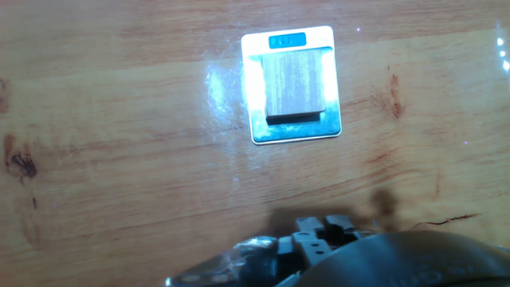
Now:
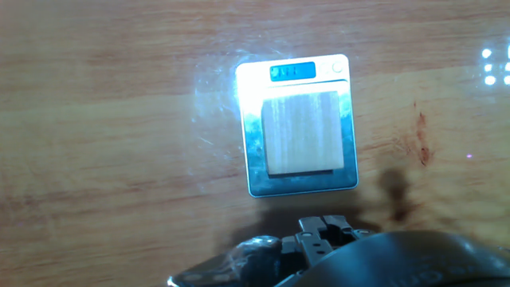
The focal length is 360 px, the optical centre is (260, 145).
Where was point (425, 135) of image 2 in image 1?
[397, 93]
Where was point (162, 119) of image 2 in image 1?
[180, 81]
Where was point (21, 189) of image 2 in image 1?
[66, 139]
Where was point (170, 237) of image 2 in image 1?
[188, 179]
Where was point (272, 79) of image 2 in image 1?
[271, 47]
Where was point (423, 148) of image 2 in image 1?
[396, 104]
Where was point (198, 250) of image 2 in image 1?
[211, 189]
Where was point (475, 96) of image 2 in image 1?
[439, 60]
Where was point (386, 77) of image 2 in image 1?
[364, 45]
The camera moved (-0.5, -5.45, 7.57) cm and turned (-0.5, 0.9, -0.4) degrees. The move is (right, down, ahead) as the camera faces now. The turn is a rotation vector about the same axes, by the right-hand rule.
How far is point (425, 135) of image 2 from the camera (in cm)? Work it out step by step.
In image 1: (397, 93)
Lens distortion: small
Corrected for the turn = (397, 93) rotated by (0.5, -0.9, 0.4) degrees = (391, 91)
Disparity in y = 91 − 135 = -44 px
Pixels from centre = 91 − 145 = -54 px
Depth = (focal length × move down − pixels from centre × move ahead) / disparity = (360 × (-5.45) − (-54) × 7.57) / (-44) = (-1962 − (-408.78)) / (-44) = -1553.22 / (-44) = 35.3 cm
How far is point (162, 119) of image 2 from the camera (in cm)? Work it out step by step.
In image 1: (180, 81)
Lens distortion: small
Corrected for the turn = (180, 81) rotated by (0.5, -0.9, 0.4) degrees = (174, 77)
Disparity in y = 77 − 119 = -42 px
Pixels from centre = 77 − 145 = -68 px
Depth = (focal length × move down − pixels from centre × move ahead) / disparity = (360 × (-5.45) − (-68) × 7.57) / (-42) = (-1962 − (-514.76)) / (-42) = -1447.24 / (-42) = 34.5 cm
